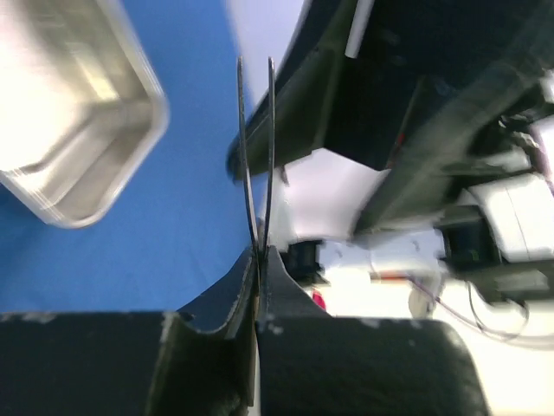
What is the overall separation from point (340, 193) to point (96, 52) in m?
0.69

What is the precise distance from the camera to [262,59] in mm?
675

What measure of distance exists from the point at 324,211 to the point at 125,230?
67.2cm

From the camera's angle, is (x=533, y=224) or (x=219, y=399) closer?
(x=219, y=399)

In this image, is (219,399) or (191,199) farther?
(191,199)

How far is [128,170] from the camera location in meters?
0.27

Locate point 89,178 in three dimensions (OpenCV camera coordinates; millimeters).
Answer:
(-152, -27, 276)

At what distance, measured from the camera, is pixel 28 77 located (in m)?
0.24

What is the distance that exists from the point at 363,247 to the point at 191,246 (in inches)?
10.20

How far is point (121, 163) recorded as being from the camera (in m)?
0.28

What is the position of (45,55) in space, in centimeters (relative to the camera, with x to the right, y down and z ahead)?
(-17.2, -11.6, 25.1)

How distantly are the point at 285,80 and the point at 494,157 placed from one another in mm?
98

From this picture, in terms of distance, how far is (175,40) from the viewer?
41.8 cm

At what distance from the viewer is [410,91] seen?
0.515 ft

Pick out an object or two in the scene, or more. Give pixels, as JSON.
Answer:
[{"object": "tweezers", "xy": [253, 218]}]

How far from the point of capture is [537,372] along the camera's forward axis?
144.3 centimetres

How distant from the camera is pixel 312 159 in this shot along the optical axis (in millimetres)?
829
